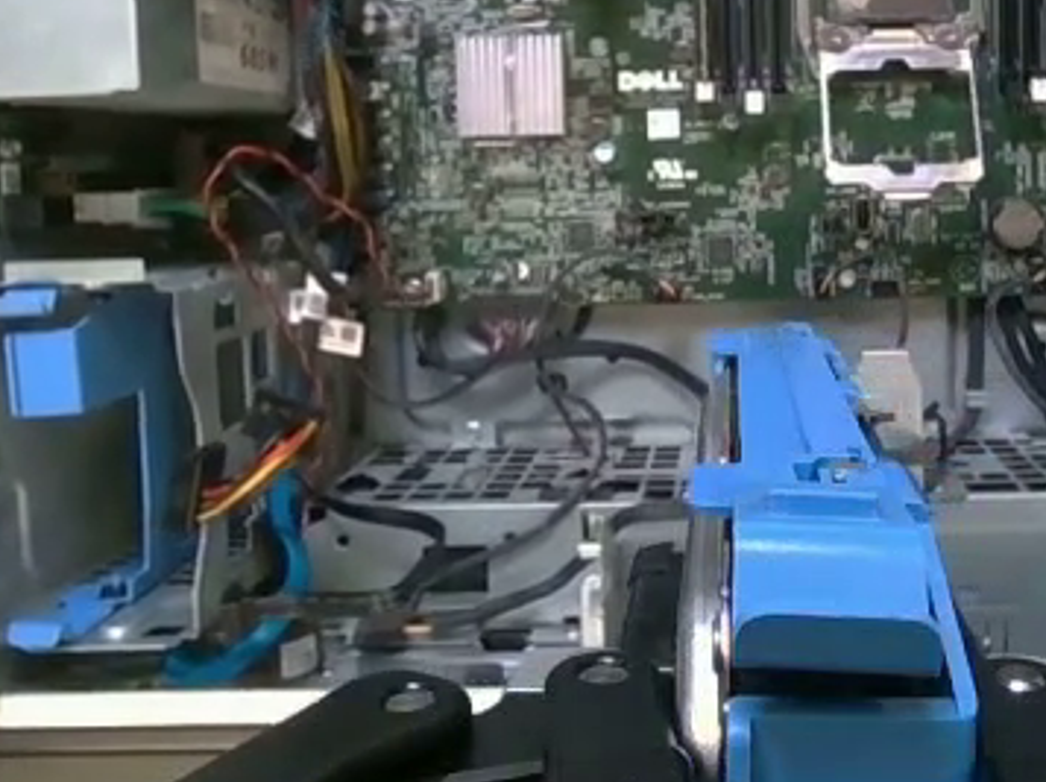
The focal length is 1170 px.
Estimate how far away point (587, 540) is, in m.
0.417
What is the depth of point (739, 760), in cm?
10.0
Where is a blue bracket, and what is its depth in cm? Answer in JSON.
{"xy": [854, 768], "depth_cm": 10.0}
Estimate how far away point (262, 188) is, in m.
0.424
